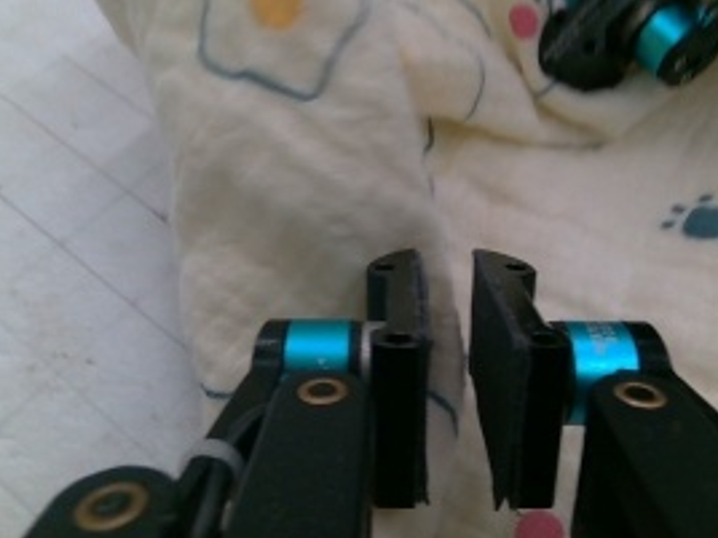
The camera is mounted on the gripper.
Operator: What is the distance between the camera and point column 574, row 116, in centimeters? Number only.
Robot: 15.1
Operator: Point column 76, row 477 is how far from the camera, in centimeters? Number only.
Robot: 11.2
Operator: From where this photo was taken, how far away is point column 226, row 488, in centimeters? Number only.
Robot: 6.1
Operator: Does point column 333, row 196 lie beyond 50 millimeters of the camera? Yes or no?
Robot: Yes.
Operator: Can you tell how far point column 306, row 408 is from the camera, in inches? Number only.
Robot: 2.6
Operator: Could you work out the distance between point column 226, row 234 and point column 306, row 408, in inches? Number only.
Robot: 1.7
